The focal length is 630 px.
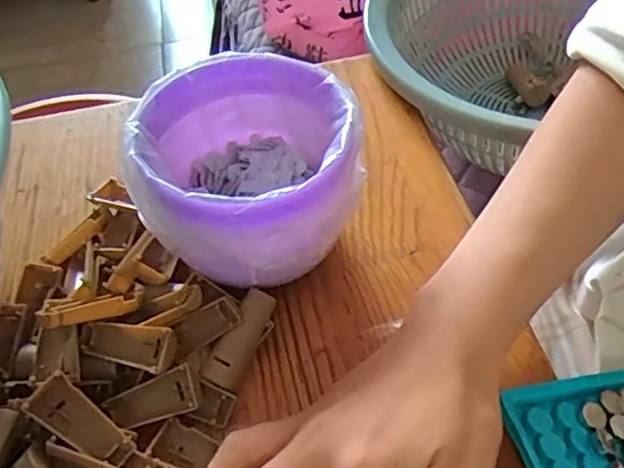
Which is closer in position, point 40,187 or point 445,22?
point 40,187

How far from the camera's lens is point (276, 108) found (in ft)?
1.191

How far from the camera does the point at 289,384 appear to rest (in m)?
0.311

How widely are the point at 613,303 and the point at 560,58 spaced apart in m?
0.323

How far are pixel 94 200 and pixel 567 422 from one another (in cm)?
27.9

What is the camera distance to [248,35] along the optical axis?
743mm

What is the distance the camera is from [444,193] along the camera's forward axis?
1.268 feet

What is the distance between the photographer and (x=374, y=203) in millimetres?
383

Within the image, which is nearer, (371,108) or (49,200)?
(49,200)

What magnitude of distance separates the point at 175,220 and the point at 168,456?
11.0 centimetres

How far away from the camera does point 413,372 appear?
25.6 centimetres

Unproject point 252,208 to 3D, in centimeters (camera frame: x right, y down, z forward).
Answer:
(-2.6, -1.1, 27.3)

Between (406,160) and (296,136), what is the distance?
0.262 feet

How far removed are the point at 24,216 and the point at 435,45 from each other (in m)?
0.370

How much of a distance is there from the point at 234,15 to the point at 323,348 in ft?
1.907

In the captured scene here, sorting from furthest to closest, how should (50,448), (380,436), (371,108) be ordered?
(371,108)
(50,448)
(380,436)

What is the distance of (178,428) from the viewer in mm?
296

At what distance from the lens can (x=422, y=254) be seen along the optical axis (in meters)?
0.360

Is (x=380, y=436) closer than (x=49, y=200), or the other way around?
(x=380, y=436)

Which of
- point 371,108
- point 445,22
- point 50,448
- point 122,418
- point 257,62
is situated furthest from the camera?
point 445,22

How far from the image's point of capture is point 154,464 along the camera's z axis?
28.1 cm

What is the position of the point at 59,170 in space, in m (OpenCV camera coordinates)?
(-0.167, -0.042, 0.416)

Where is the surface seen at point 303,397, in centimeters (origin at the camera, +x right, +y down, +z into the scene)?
(-0.4, 7.9, 30.7)
